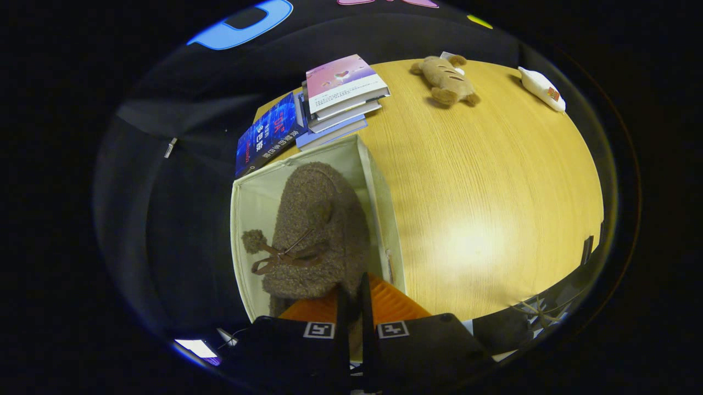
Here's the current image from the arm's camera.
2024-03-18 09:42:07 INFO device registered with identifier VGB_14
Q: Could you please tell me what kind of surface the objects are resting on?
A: They are resting on a light yellow-brown surface with a wood grain look.
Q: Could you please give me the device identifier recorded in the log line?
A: VGB_14
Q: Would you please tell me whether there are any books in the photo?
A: Yes, there are some books in the photo.
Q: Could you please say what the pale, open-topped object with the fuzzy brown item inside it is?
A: It is a pale storage box or bin.
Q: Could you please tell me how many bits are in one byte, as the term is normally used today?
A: Eight bits
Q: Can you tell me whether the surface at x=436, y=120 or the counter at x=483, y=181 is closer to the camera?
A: The counter at x=483, y=181 is closer.
